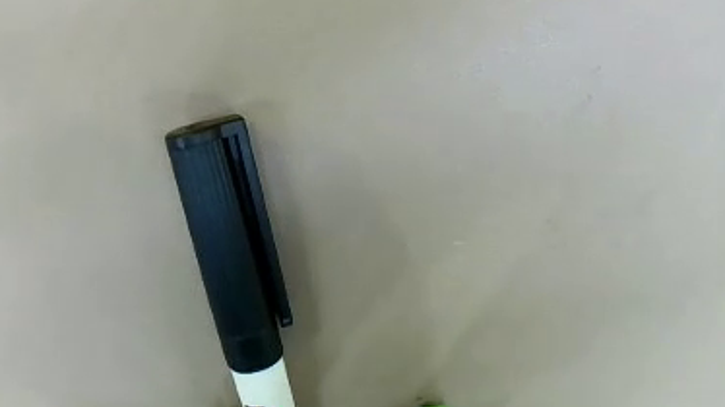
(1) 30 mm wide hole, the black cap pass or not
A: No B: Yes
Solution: B
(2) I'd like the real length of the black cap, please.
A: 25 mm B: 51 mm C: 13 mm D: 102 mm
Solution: B
